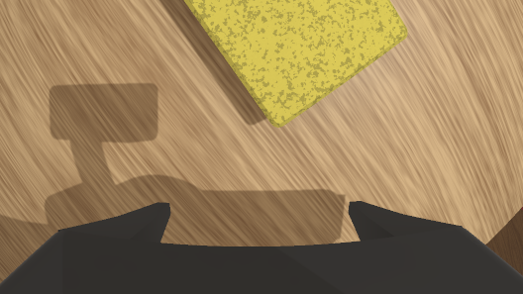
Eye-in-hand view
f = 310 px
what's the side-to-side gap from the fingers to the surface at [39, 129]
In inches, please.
About 5.2 in left, I think.
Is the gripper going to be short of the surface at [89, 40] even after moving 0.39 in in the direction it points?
yes
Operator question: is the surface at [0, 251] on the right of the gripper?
no
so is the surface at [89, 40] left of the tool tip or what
yes
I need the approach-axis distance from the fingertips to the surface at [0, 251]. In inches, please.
Close to 1.0 in.
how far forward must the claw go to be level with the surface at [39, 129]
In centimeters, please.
2.3 cm along the approach axis.
